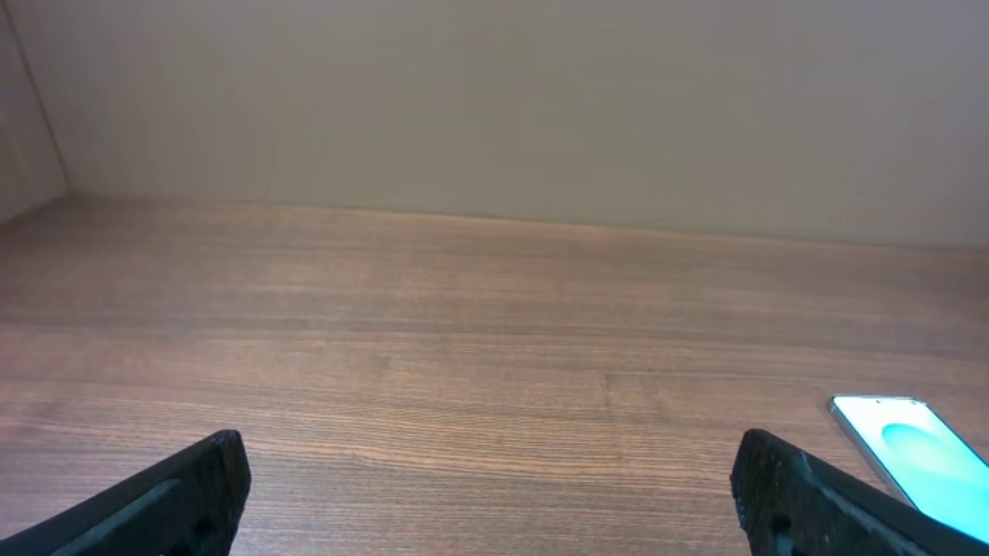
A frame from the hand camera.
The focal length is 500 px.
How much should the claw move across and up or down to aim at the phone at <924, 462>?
Aligning the claw with the phone at <924, 462> in the gripper's frame takes 27.3 cm to the right and 17.1 cm down.
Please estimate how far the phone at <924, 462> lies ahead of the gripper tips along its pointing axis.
The forward distance from the fingertips along the gripper's axis to the phone at <924, 462> is 16.1 cm.
